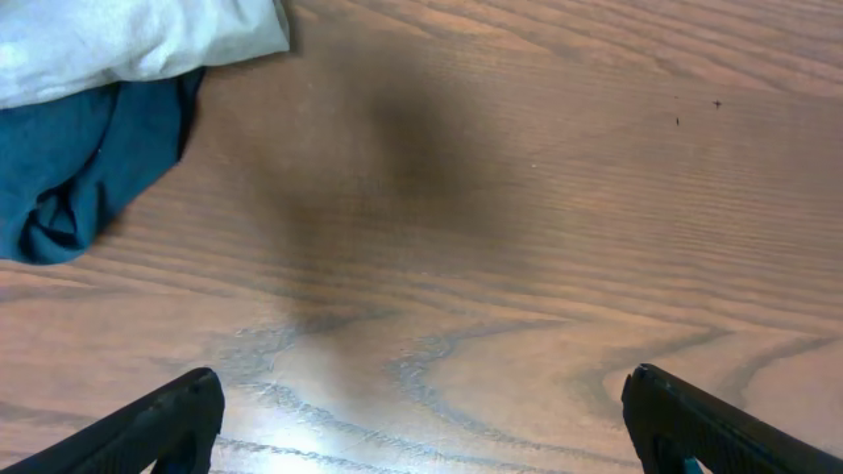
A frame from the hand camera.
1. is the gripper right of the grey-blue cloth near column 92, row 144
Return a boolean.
true
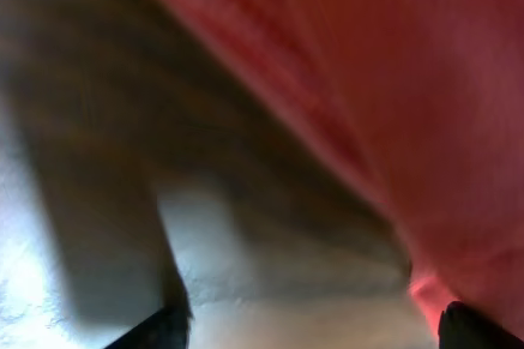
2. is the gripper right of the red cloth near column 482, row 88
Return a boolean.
false
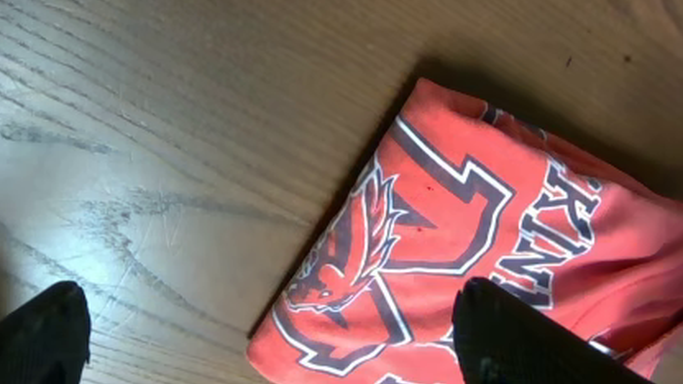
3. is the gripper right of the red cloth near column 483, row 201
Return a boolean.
false
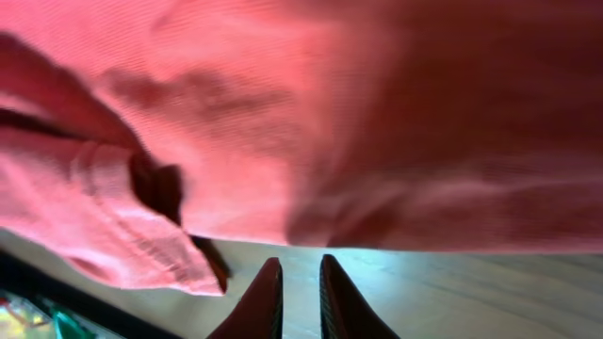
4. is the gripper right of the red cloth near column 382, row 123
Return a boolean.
false
